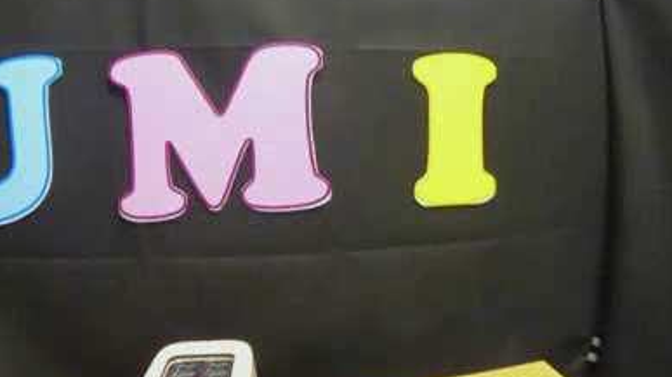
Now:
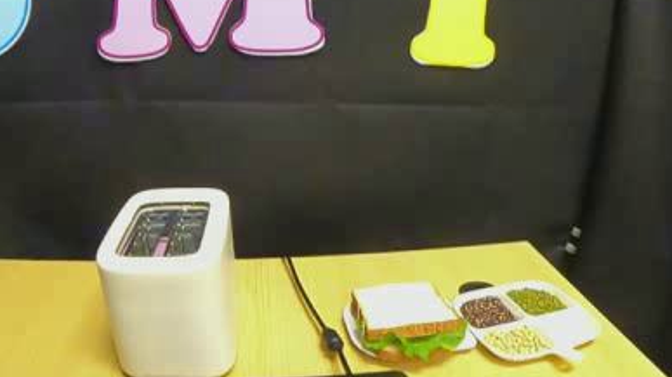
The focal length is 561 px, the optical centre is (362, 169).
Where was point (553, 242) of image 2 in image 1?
[572, 355]
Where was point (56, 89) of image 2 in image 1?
[83, 247]
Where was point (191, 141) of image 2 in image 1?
[214, 296]
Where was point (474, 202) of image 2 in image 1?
[491, 329]
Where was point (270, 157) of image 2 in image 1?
[289, 305]
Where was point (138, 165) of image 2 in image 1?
[165, 318]
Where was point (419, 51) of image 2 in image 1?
[423, 194]
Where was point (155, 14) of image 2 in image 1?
[170, 177]
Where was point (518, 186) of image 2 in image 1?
[532, 309]
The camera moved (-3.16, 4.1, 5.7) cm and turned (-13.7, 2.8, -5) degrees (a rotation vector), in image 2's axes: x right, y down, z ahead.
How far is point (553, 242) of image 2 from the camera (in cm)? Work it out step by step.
Match in image 1: (572, 355)
Lens distortion: too large to triangulate
Estimated depth ≈ 117.3 cm
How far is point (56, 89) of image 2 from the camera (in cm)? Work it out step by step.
Match in image 1: (83, 247)
Lens distortion: too large to triangulate
Estimated depth ≈ 80.3 cm
